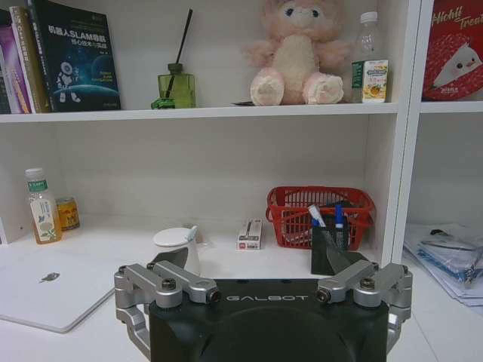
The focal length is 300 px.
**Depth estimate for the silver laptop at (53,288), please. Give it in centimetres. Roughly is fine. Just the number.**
58

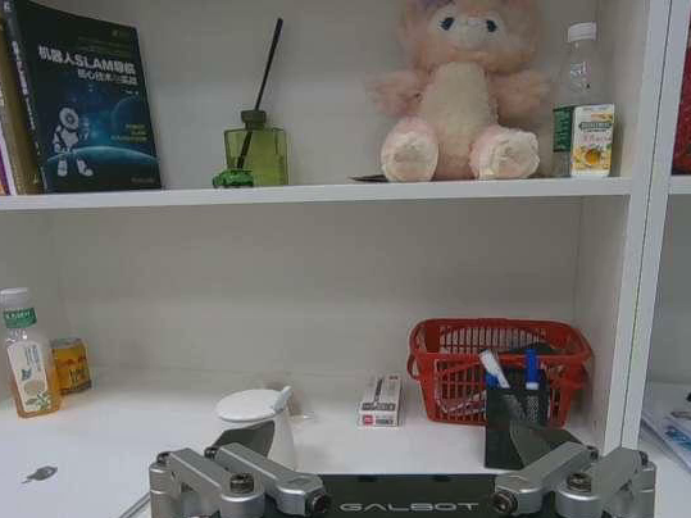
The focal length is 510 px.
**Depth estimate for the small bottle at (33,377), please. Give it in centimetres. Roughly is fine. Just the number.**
78

